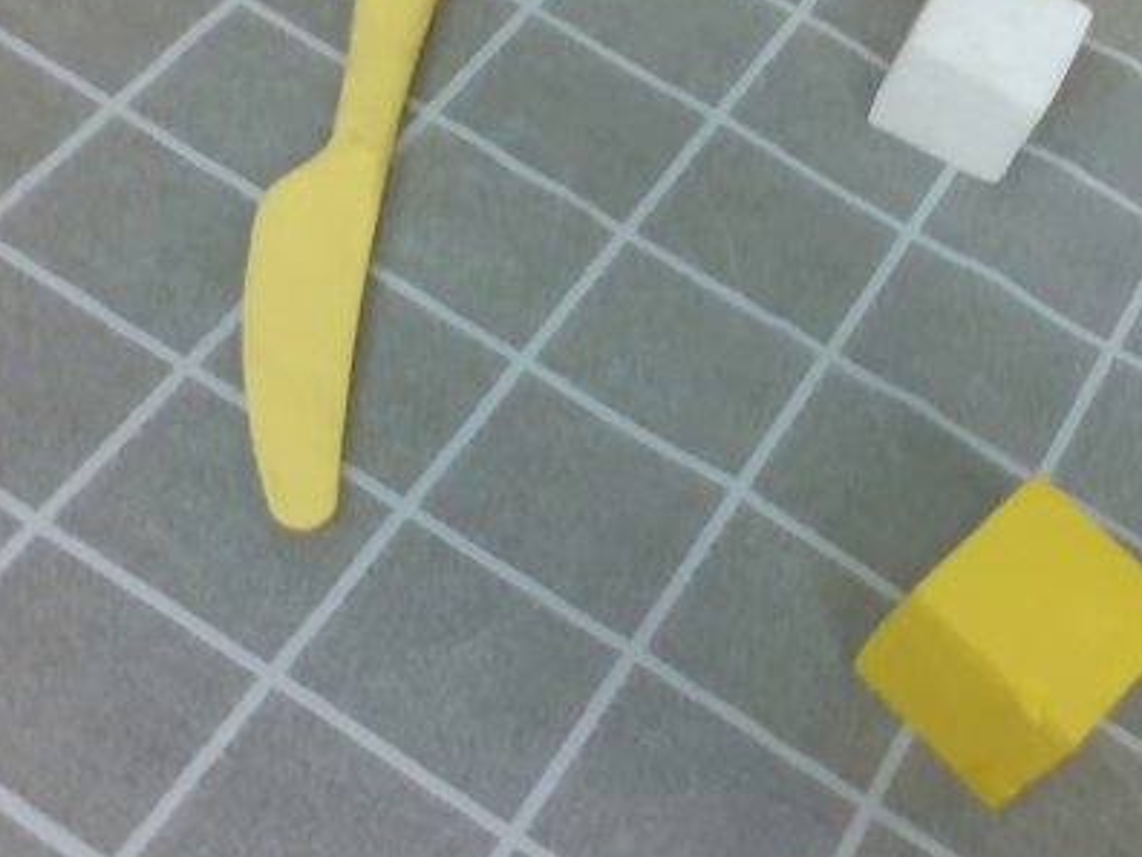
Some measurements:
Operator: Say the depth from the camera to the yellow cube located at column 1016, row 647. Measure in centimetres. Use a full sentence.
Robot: The distance between the lens and the yellow cube located at column 1016, row 647 is 28.0 cm.
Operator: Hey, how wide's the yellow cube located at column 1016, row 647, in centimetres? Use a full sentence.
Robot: Edge to edge, the yellow cube located at column 1016, row 647 spans 4.6 cm.
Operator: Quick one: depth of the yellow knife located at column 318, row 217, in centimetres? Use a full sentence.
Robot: The z-distance from the camera to the yellow knife located at column 318, row 217 is 33.6 cm.
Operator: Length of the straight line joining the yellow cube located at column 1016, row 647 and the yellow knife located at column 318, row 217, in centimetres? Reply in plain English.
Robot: Straight-line distance, the yellow cube located at column 1016, row 647 to the yellow knife located at column 318, row 217: 15.3 cm.
